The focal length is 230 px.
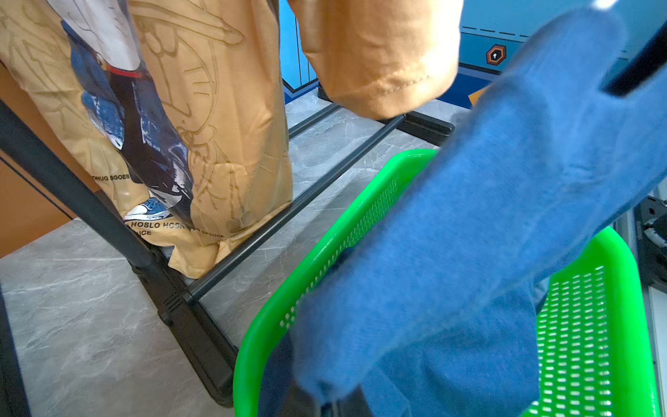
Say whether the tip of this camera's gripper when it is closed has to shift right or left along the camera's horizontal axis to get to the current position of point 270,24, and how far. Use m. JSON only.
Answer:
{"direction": "left", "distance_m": 0.035}

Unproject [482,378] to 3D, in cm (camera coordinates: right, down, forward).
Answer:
(11.1, 11.6, 16.6)

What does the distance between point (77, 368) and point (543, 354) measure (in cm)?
50.0

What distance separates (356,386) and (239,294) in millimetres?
286

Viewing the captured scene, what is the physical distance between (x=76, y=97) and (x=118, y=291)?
0.770 ft

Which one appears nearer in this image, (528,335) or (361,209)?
(528,335)

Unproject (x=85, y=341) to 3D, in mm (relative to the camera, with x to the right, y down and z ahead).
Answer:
(-286, 152, 277)

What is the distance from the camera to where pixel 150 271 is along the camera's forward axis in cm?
29.5

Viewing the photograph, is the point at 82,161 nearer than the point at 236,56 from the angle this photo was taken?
No

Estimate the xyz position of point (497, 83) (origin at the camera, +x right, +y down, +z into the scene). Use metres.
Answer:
(0.060, -0.040, 0.081)

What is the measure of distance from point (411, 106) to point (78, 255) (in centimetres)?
49.3

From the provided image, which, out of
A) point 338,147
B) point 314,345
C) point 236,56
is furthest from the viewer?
point 338,147

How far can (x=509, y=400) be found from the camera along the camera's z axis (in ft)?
0.531

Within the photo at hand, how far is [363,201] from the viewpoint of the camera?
0.286 m

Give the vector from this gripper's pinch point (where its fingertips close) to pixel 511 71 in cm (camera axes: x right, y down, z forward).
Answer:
(6.4, -9.4, -1.4)

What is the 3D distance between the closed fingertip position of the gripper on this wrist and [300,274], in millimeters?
134

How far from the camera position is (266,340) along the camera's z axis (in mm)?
197

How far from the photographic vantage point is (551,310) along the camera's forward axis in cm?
26.1

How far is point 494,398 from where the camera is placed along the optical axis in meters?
0.161

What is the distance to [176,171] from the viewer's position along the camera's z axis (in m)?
0.274

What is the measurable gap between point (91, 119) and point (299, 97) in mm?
493

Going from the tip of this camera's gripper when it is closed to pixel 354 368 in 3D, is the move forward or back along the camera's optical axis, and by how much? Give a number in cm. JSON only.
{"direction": "back", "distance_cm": 2.5}

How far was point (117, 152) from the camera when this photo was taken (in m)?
0.327

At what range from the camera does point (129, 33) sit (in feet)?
0.669

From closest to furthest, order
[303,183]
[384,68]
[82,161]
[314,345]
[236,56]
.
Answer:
[314,345] → [384,68] → [236,56] → [82,161] → [303,183]

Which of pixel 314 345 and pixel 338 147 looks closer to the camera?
pixel 314 345

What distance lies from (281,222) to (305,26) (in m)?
0.254
